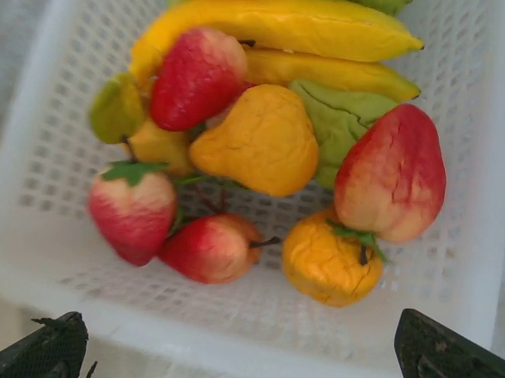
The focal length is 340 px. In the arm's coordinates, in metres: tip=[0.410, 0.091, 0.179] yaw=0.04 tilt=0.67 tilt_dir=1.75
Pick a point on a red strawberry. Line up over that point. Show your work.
Red strawberry: at (133, 210)
Where the gripper would land: (260, 301)
Gap right in the picture ~ -0.071 m
Gap up in the picture ~ 0.053 m
Picture right, in the arm's axes = (cos(yaw), sin(yaw)) = (cos(0.04), sin(0.04)) = (0.999, 0.040)
Picture up, in the arm's axes = (-sin(yaw), cos(yaw)) = (-0.040, 0.999)
Move = gap right * picture right + gap up * picture up = -0.071 * (0.999, 0.040) + 0.053 * (-0.040, 0.999) = (-0.073, 0.050) m
Goal = tip + move = (0.410, 0.091) + (-0.073, 0.050) = (0.337, 0.141) m
Length of the move = sqrt((-0.073)**2 + 0.050**2) = 0.088 m
Lined up to begin with (within 0.02 m)? 0.088 >= 0.02, so no
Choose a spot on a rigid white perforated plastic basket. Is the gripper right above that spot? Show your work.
Rigid white perforated plastic basket: at (32, 171)
Where the gripper would land: (260, 301)
Gap right in the picture ~ -0.133 m
Gap up in the picture ~ 0.076 m
Picture right, in the arm's axes = (cos(yaw), sin(yaw)) = (cos(0.04), sin(0.04)) = (0.999, 0.040)
Picture up, in the arm's axes = (-sin(yaw), cos(yaw)) = (-0.040, 0.999)
Move = gap right * picture right + gap up * picture up = -0.133 * (0.999, 0.040) + 0.076 * (-0.040, 0.999) = (-0.136, 0.071) m
Goal = tip + move = (0.410, 0.091) + (-0.136, 0.071) = (0.274, 0.162) m
Length of the move = sqrt((-0.136)**2 + 0.071**2) = 0.153 m
Lined up (within 0.02 m)? 0.153 >= 0.02, so no
